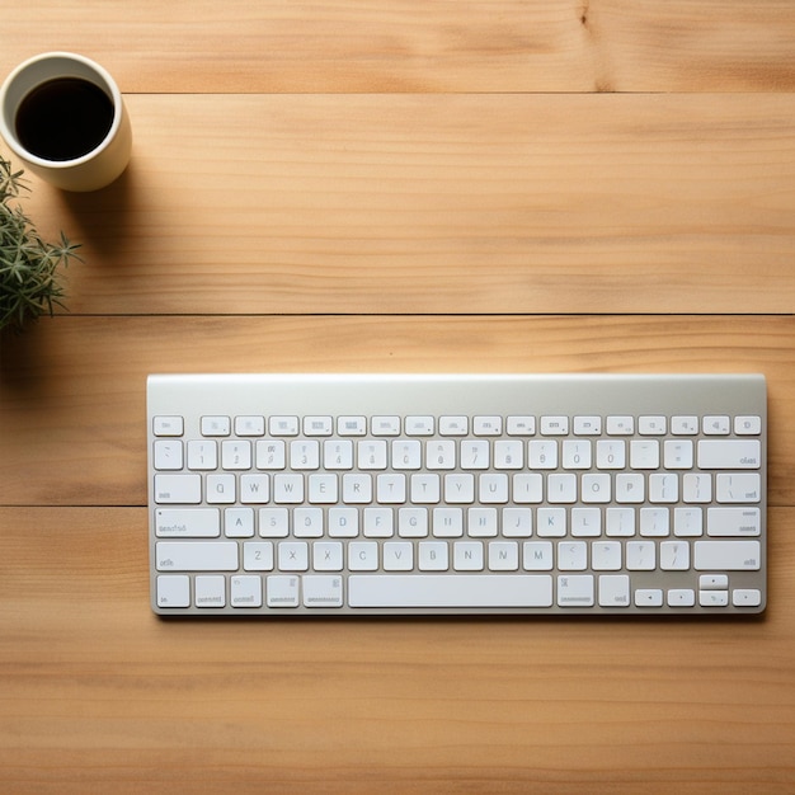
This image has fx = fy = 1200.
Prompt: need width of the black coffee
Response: 4.5 centimeters.

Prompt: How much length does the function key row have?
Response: 27.5 centimeters.

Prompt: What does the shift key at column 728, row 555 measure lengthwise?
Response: 3.0 centimeters.

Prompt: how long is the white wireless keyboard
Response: 28.1 centimeters.

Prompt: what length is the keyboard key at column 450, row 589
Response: 9.2 centimeters.

